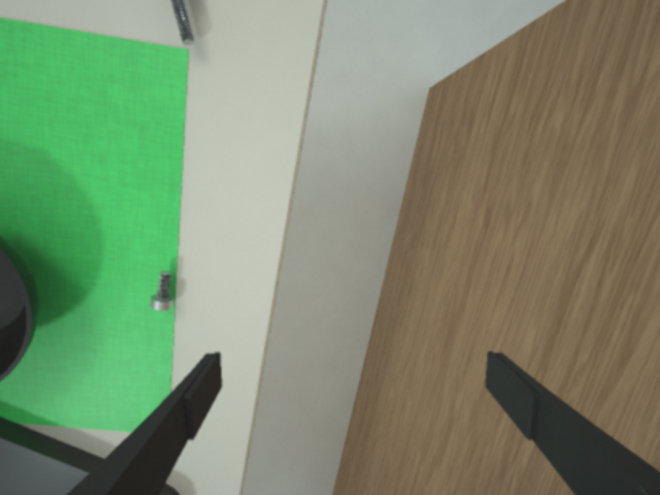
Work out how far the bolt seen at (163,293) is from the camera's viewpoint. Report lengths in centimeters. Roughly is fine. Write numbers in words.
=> Twenty-five centimetres.
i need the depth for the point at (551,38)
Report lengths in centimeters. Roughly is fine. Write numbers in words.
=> Forty-eight centimetres.
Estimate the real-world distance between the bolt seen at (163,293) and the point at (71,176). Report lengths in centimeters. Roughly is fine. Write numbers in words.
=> Ten centimetres.
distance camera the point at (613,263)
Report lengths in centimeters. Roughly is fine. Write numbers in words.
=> Thirty-three centimetres.
